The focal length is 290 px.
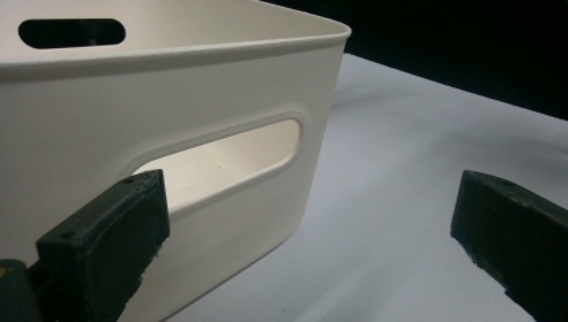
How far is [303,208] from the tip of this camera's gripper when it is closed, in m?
0.101

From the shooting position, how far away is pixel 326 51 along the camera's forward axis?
14.1 cm

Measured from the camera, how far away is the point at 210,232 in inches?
5.67

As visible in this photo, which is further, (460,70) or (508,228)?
(460,70)

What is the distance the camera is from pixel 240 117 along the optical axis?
0.124m

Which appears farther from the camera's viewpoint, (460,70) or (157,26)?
(460,70)

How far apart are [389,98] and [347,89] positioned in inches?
2.93

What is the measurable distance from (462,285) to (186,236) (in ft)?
0.622

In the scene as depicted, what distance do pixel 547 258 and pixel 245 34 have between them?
0.213 m

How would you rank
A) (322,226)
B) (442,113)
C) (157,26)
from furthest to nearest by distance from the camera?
(442,113) > (157,26) > (322,226)

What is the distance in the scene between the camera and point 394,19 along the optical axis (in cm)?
64.7

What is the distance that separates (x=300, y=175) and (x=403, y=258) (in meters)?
0.108

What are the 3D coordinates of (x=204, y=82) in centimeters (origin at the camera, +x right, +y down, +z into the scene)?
(-2.8, -2.8, 10.3)

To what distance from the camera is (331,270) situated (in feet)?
0.658

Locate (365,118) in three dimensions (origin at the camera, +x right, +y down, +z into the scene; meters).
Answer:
(0.120, -0.060, 0.421)

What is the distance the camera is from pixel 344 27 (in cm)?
15.7

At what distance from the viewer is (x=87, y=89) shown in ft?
0.251

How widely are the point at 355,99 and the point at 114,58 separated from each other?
44.8 cm

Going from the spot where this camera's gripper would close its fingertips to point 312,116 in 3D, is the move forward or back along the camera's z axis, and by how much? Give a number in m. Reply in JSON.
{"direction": "forward", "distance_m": 0.048}

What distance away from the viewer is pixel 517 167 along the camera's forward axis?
13.61 inches

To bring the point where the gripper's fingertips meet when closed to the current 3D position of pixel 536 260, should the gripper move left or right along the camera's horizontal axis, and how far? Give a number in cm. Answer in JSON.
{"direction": "right", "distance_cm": 3.9}

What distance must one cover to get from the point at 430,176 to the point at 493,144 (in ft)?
0.504

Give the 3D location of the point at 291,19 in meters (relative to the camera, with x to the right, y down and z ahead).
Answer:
(0.006, -0.089, 0.183)

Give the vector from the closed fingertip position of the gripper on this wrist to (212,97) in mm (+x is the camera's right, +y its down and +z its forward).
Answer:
(-37, -30, -3)

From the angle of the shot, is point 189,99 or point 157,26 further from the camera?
point 157,26

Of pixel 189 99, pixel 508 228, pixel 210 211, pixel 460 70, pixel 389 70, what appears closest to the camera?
pixel 508 228

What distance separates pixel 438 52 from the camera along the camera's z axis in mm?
612
